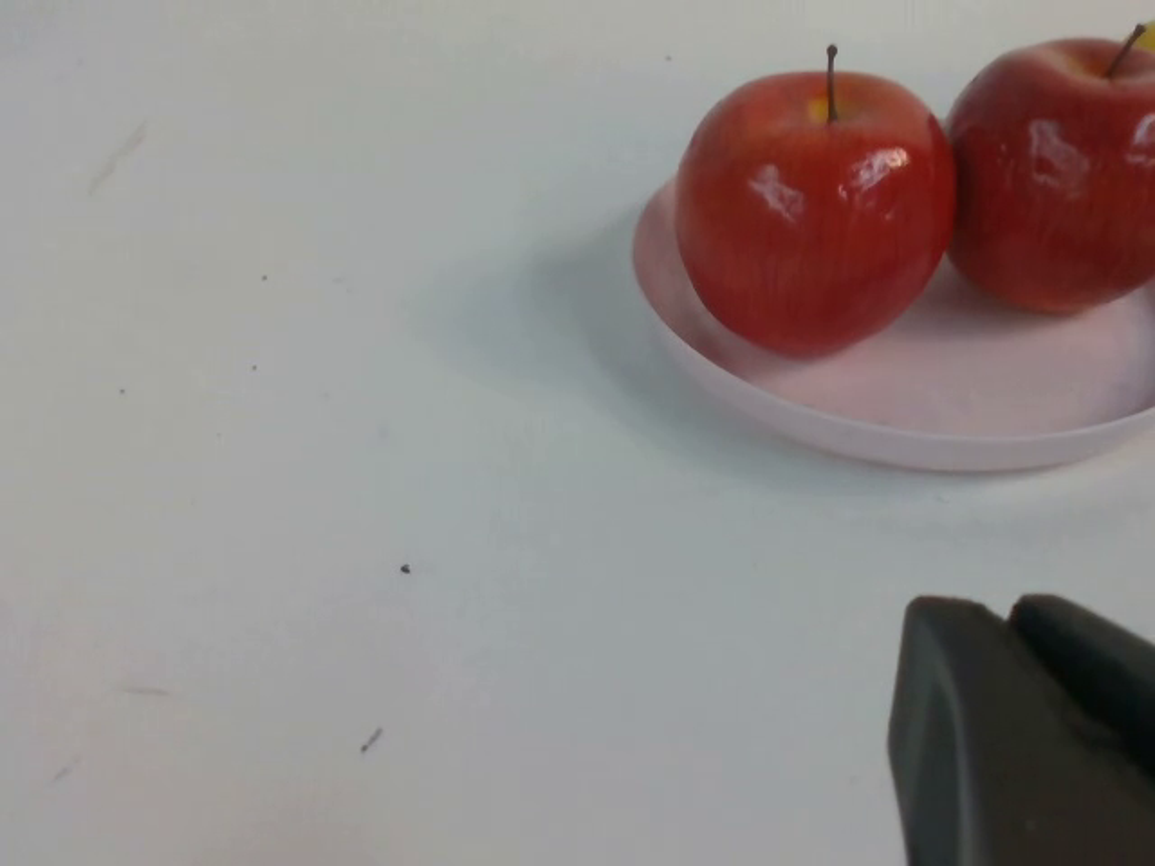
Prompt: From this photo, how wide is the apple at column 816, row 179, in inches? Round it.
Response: 3 inches

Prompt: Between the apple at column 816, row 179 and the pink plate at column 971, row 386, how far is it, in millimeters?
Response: 85 millimeters

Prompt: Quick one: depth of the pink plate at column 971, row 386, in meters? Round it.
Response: 0.33 meters

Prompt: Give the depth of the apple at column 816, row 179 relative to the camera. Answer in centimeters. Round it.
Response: 29 centimeters

